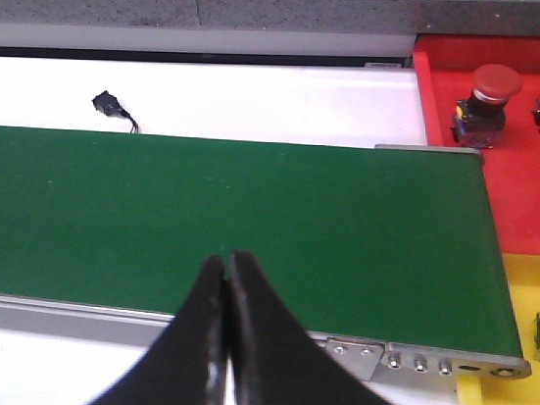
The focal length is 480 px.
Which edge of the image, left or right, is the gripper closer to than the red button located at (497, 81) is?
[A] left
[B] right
[A]

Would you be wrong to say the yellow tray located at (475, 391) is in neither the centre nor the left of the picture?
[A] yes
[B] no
[B]

